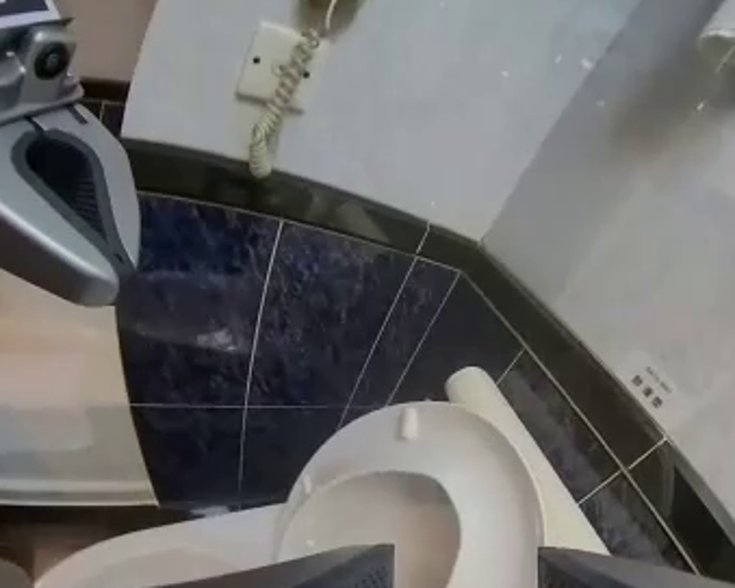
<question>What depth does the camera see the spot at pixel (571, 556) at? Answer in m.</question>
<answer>0.063m</answer>
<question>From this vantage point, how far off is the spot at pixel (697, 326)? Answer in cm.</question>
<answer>23.7cm</answer>
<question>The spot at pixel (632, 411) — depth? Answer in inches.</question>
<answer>10.9in</answer>
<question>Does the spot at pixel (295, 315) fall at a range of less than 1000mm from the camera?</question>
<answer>yes</answer>
